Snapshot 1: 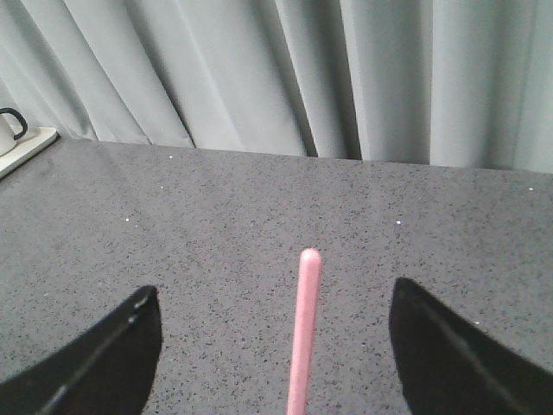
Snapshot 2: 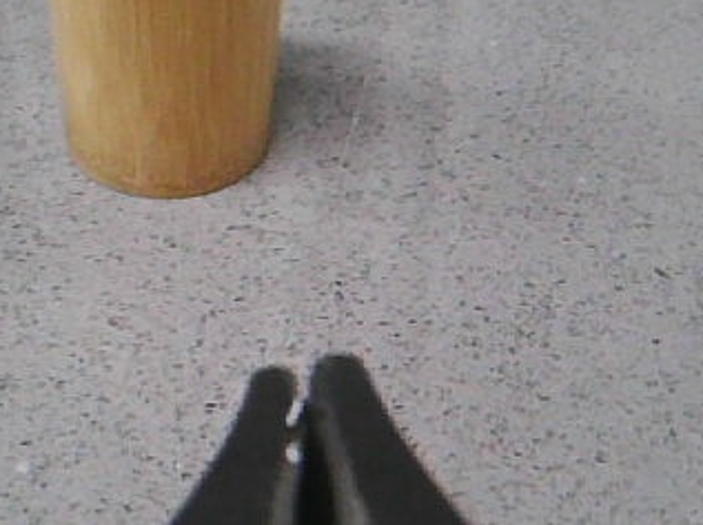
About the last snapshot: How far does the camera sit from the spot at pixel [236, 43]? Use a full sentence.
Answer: The z-distance from the camera to the spot at pixel [236, 43] is 35.6 cm.
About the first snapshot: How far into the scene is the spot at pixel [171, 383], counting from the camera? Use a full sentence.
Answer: The camera sees the spot at pixel [171, 383] at a depth of 35.8 cm.
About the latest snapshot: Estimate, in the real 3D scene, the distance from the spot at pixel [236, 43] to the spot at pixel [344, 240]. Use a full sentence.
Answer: The distance separating the spot at pixel [236, 43] and the spot at pixel [344, 240] is roughly 8.2 cm.
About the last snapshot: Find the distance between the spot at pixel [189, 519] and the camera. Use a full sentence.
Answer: The distance between the camera and the spot at pixel [189, 519] comes out to 8.5 cm.
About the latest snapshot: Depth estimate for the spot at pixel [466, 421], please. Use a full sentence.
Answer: The distance between the lens and the spot at pixel [466, 421] is 34.3 cm.
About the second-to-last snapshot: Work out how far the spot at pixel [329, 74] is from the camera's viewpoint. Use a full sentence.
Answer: By my estimate, the spot at pixel [329, 74] is 51.0 cm from the camera.
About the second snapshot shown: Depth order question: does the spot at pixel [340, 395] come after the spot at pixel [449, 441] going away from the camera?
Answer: no
